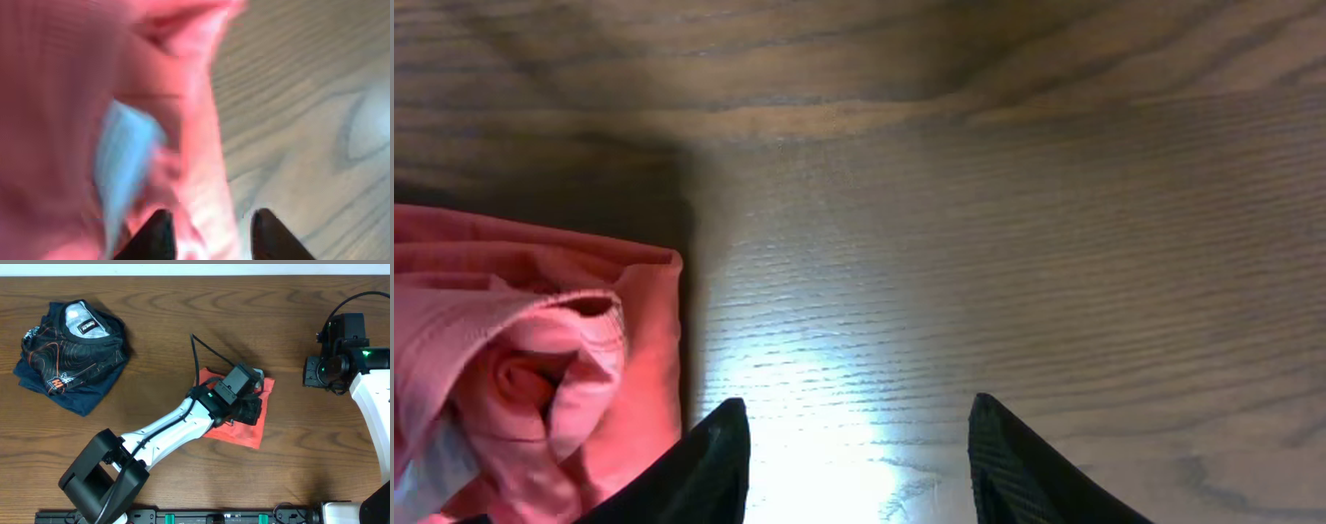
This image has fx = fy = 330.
To be aimed dead at the red cloth @ (20, 78), I should move in my camera view up.
Aligning the TCP with the red cloth @ (20, 78) requires a shift to the left.
The distance between the lens and the red cloth @ (20, 78) is 144 mm.
